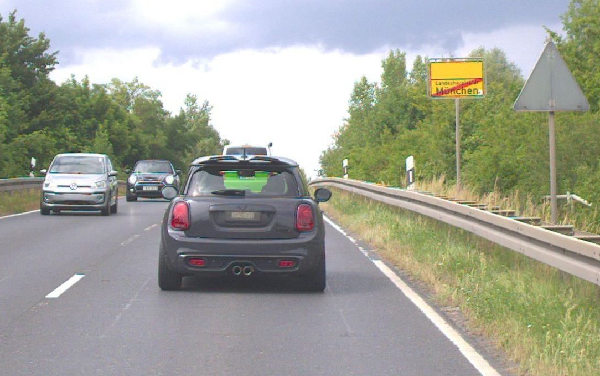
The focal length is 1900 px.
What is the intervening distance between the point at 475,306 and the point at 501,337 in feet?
9.47

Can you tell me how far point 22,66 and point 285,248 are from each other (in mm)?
60924

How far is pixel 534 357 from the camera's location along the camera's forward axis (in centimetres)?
1340

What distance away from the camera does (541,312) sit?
1550 centimetres

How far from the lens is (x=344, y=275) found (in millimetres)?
22158

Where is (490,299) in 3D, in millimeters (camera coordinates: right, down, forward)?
(1721, 995, 17147)

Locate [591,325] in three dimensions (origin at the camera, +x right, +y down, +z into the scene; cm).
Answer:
(215, 100, 1399)

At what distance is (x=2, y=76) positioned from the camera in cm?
7822

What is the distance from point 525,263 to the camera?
2088cm

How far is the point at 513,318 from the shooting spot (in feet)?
51.3

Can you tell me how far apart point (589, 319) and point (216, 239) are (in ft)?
17.1

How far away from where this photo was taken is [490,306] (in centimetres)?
1690

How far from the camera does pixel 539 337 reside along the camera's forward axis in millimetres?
14095

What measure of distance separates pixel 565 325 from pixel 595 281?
2826 mm

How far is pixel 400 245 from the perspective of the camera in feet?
90.0

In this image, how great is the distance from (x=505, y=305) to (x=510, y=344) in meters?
1.39

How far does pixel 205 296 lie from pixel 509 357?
597 cm

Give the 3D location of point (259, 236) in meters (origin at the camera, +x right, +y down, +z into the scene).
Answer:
(-0.40, 0.48, 18.83)
